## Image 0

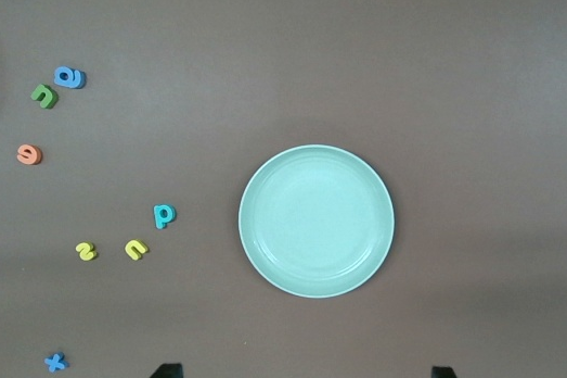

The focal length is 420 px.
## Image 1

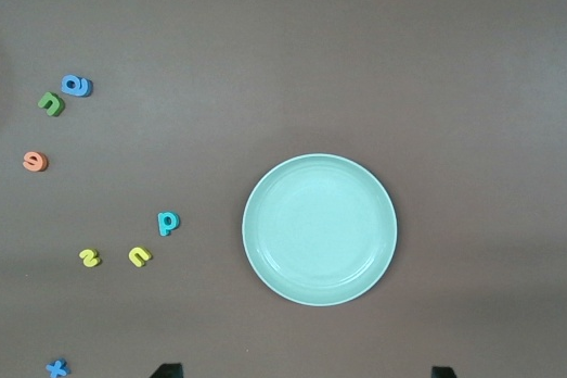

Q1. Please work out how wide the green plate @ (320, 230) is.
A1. around 199 millimetres

